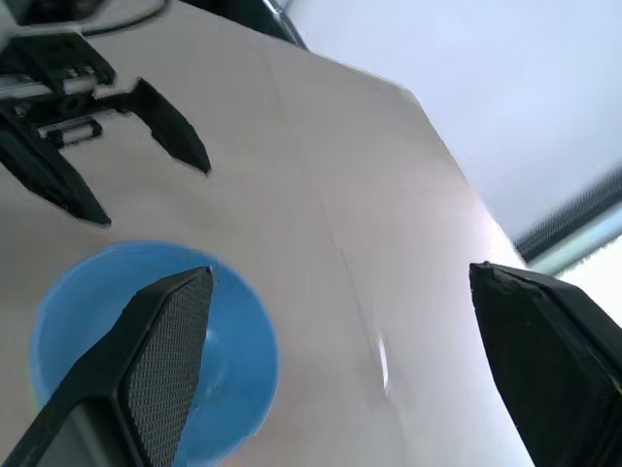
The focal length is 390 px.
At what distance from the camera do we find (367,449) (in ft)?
1.028

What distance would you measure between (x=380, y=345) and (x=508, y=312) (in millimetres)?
325

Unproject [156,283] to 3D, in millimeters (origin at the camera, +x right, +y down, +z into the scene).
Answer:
(-33, 11, 85)

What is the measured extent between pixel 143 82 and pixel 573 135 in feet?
2.939

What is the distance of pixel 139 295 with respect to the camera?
0.256 ft

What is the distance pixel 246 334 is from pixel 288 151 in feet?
0.980

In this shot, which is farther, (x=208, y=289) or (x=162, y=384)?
(x=208, y=289)

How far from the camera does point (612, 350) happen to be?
6.0 centimetres

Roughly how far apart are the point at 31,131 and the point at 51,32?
7.4 cm

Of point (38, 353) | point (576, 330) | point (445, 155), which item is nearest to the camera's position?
point (576, 330)

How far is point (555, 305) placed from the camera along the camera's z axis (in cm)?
7.1

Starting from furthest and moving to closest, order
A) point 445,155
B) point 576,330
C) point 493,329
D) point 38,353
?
point 445,155, point 38,353, point 493,329, point 576,330

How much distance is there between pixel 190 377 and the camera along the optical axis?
85 mm

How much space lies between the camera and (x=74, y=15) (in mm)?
244

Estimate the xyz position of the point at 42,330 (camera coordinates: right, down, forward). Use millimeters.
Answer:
(-129, 47, 185)

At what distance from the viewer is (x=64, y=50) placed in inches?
8.34

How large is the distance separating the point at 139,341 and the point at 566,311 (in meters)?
0.076

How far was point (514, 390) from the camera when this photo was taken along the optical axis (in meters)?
0.079

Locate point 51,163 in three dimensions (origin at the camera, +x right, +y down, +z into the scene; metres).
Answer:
(-0.125, -0.034, 0.186)

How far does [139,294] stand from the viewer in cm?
7.9

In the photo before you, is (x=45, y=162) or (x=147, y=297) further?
(x=45, y=162)

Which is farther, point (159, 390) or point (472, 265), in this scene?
point (472, 265)

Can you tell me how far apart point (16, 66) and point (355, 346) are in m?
0.331
